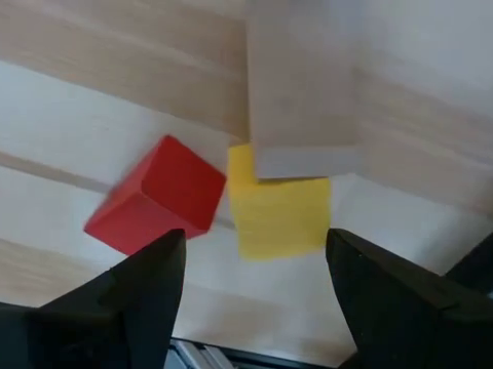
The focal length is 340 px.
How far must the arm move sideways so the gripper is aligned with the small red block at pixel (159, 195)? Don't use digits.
left: three centimetres
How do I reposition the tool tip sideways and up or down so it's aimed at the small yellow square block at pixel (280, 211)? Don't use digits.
right: one centimetre, then up: one centimetre
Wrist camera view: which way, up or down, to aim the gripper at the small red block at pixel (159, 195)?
up
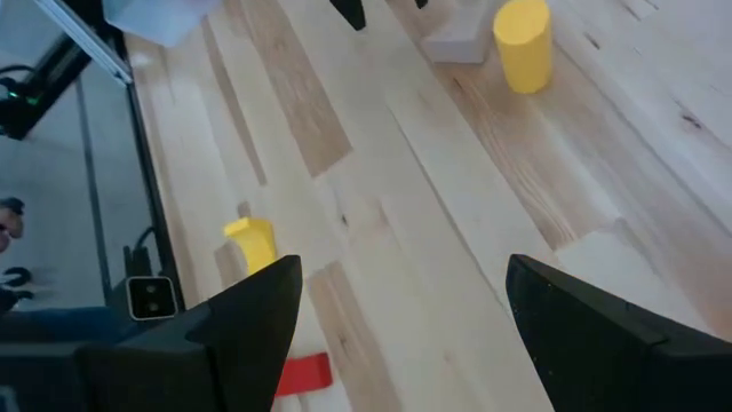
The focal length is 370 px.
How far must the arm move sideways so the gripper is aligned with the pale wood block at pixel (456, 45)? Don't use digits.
right: five centimetres
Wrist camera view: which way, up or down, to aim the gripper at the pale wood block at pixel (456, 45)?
up
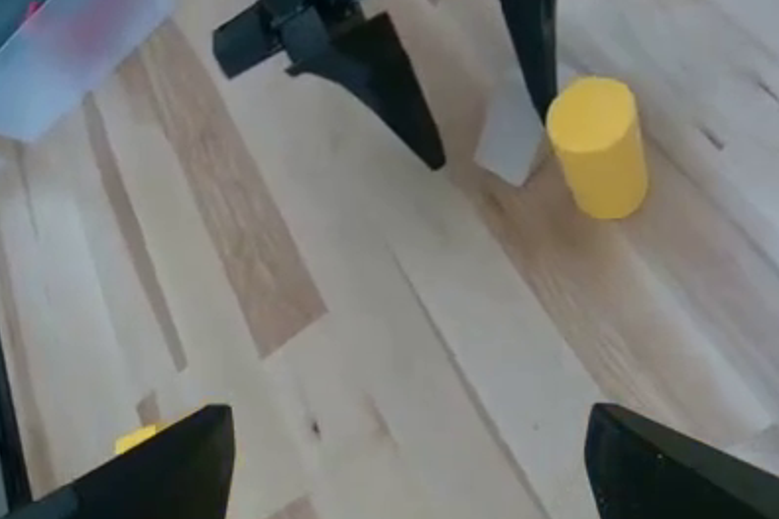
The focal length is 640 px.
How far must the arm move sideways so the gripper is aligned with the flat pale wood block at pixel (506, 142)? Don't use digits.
right: six centimetres
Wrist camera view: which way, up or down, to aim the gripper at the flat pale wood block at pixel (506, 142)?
up
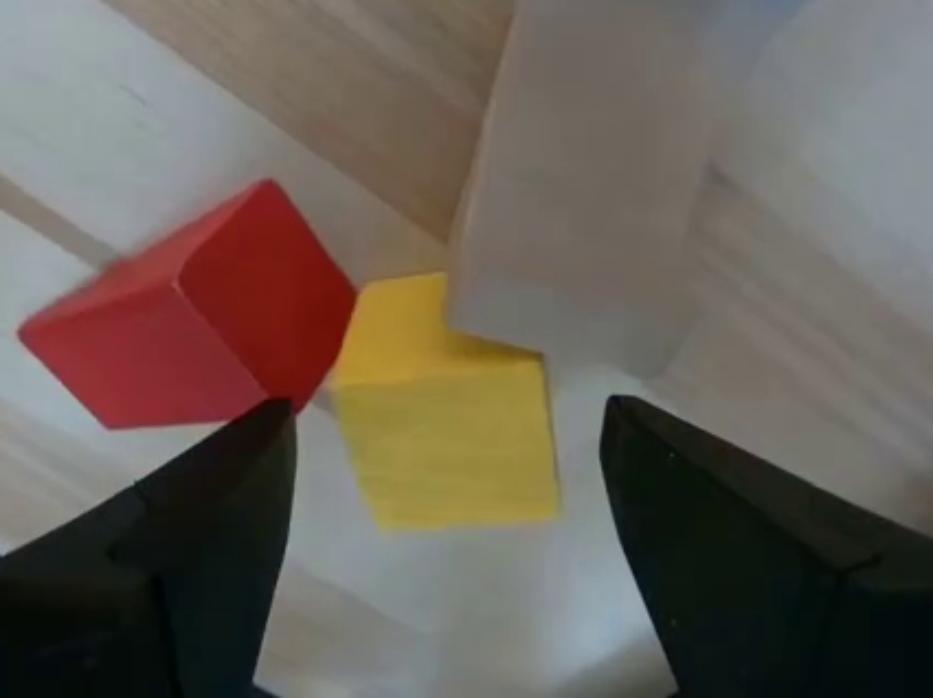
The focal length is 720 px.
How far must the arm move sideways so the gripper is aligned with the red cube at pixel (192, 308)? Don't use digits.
left: four centimetres
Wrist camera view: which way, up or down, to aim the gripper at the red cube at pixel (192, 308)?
up
